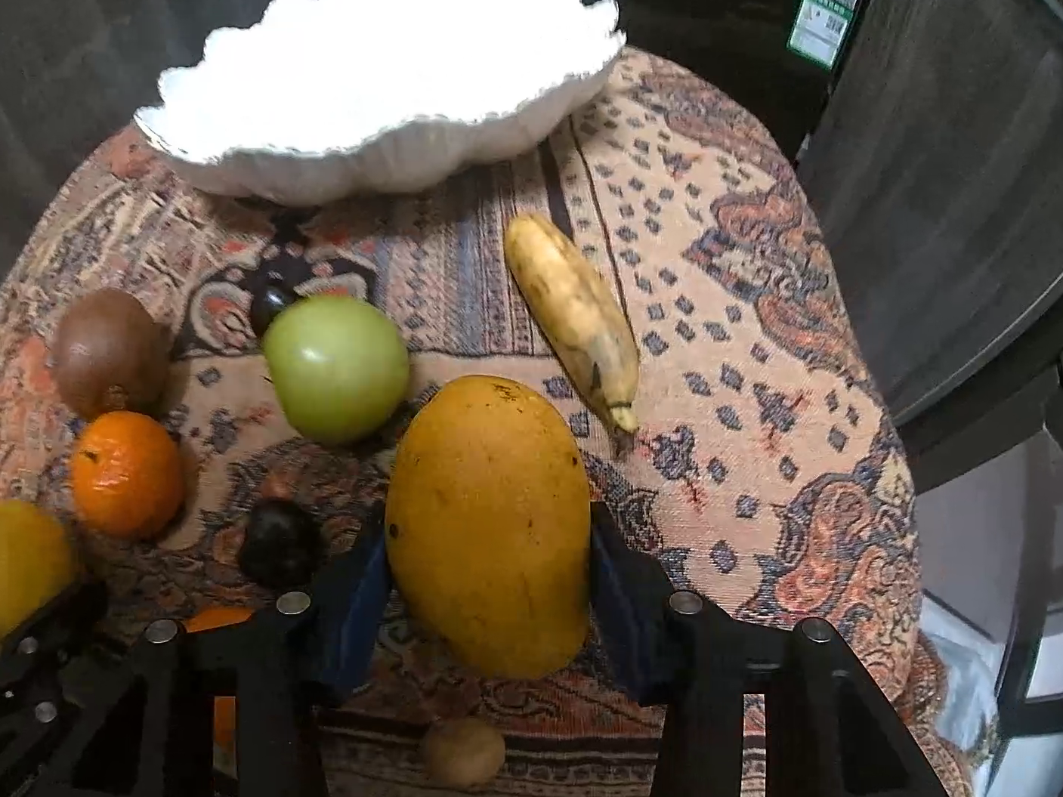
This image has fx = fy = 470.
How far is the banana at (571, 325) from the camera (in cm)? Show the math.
True size ≈ 2.7 cm
Edges: (548, 339), (615, 300)
Size in the image = √((615 − 548)² + (339 − 300)²) = 78 px
Distance from the camera = focal length × true size ÷ size in the image = 470 × 2.7 ÷ 78 = 16.3 cm
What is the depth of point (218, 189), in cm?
18.2
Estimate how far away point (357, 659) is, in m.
0.071
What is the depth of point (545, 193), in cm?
21.3
